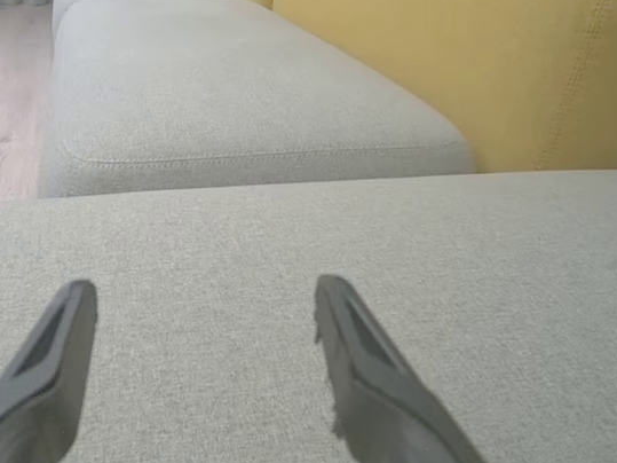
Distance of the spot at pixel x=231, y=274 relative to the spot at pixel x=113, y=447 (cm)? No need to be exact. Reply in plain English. About 15 centimeters apart.
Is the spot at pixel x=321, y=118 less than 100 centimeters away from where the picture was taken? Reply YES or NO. YES
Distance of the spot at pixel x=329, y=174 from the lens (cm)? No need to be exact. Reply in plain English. Estimated at 70 centimeters.
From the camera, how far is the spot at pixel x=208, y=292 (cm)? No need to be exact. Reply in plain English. It's about 34 centimeters away.
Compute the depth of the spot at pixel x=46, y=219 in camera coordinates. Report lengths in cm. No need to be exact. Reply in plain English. It's 42 centimeters away.
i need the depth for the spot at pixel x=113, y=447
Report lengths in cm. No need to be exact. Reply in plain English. About 24 centimeters.
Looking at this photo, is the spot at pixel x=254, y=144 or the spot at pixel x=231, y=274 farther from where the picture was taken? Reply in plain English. The spot at pixel x=254, y=144 lies farther out.
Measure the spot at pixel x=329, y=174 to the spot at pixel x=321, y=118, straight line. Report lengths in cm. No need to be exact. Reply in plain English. Around 8 centimeters.
